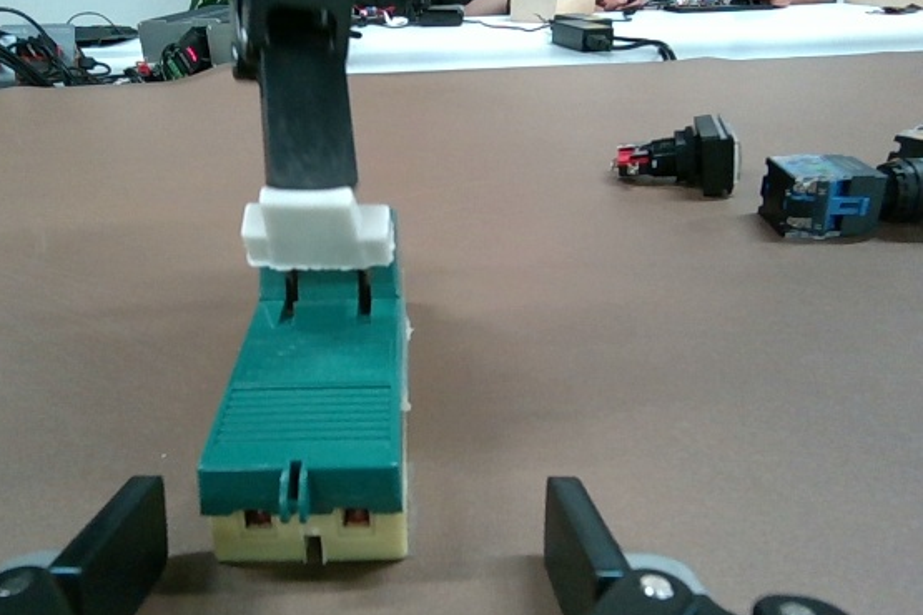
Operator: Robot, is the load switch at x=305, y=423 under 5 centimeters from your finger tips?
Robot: yes
